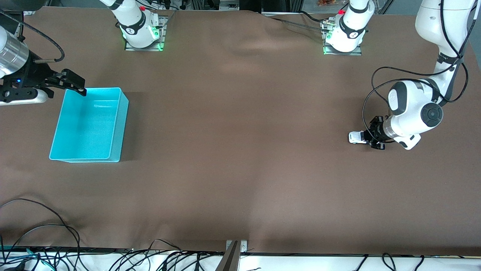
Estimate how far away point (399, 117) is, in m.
0.787
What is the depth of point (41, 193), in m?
1.027
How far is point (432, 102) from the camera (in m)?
0.707
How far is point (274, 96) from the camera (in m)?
1.164
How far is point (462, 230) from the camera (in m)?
0.982
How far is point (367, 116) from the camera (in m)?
1.135
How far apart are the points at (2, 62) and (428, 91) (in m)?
1.071
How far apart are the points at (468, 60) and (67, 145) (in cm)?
196.4
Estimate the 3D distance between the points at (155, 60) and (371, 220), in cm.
122.4
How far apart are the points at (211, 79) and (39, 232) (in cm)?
95.6
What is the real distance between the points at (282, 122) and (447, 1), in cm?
66.9
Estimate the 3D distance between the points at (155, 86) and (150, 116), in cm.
16.0
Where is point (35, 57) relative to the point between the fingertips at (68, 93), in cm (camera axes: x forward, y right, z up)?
-14.7, 3.1, 5.4
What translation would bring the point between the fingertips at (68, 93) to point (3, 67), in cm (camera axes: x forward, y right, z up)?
-20.3, 1.6, 1.7
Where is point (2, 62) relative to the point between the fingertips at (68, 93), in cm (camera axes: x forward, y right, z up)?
-21.1, 2.2, 2.3
